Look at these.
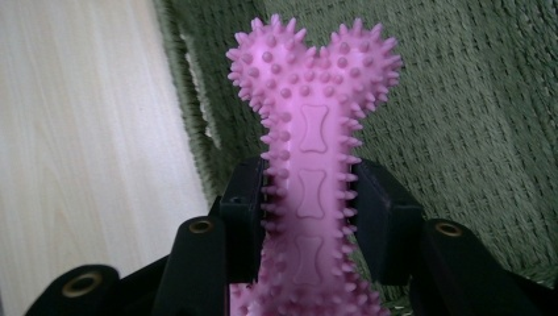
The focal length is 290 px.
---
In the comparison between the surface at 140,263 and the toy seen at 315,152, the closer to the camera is the toy seen at 315,152.
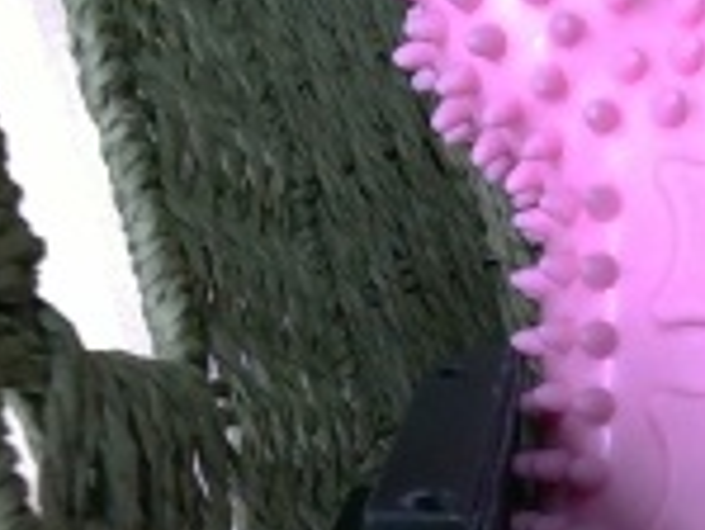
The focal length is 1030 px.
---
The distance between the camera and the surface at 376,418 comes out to 7.9 inches.
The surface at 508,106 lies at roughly 3.3 inches from the camera.
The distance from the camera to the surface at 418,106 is 8.2 inches.
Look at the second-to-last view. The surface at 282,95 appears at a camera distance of 3.2 inches.
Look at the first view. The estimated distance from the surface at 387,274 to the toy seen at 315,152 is 1.4 inches.
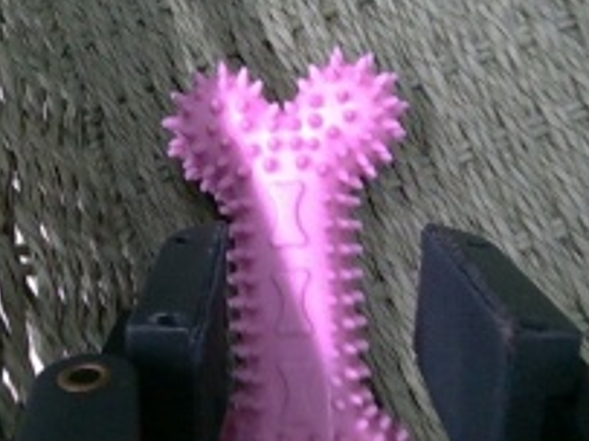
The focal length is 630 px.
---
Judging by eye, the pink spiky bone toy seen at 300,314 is 5.5 inches from the camera.
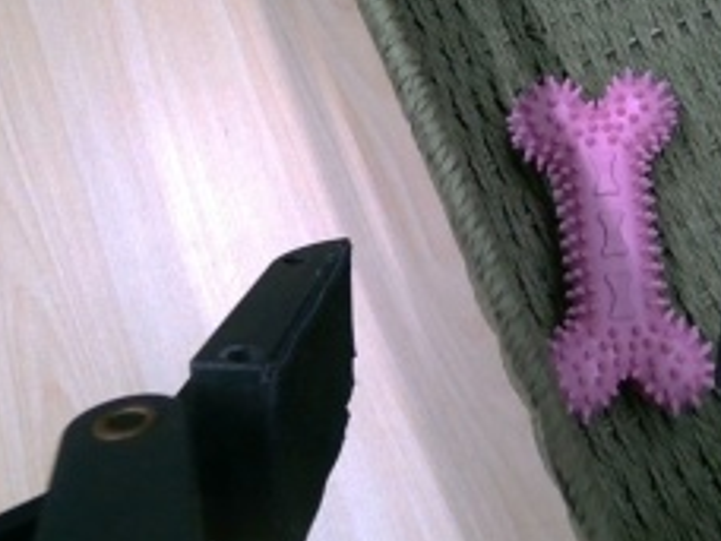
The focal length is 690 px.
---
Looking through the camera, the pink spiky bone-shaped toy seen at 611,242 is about 8.5 inches away.
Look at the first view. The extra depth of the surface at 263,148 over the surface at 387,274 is 6.9 inches.
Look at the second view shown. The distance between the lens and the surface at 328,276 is 8.2 inches.
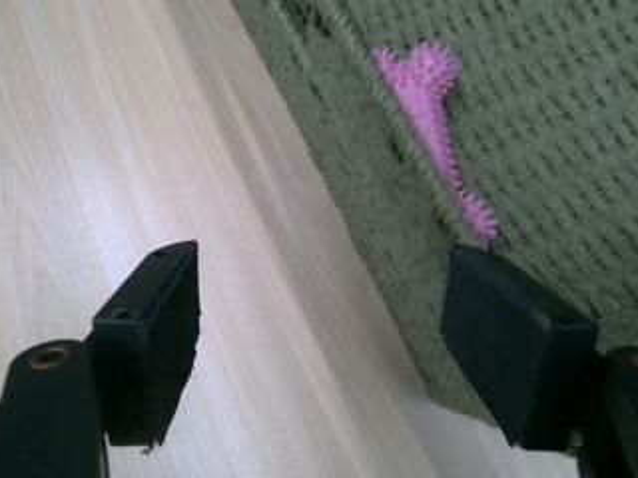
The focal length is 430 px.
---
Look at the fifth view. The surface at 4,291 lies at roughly 9.2 inches from the camera.
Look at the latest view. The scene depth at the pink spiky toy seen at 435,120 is 8.8 inches.
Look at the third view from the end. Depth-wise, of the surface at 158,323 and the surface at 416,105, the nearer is the surface at 158,323.
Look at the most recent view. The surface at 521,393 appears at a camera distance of 3.0 inches.
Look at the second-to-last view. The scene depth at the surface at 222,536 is 3.0 inches.
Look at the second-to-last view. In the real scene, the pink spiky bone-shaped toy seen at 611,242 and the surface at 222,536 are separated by 6.8 inches, point to point.
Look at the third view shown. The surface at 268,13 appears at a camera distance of 7.0 inches.
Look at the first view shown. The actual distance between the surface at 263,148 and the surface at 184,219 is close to 3.7 inches.
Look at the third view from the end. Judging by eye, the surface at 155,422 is 2.8 inches from the camera.
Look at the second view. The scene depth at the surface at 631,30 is 3.1 inches.
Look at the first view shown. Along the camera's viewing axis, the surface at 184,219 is 10.0 inches out.
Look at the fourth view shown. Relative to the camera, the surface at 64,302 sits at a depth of 11.8 inches.
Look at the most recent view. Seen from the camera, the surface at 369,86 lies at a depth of 5.1 inches.
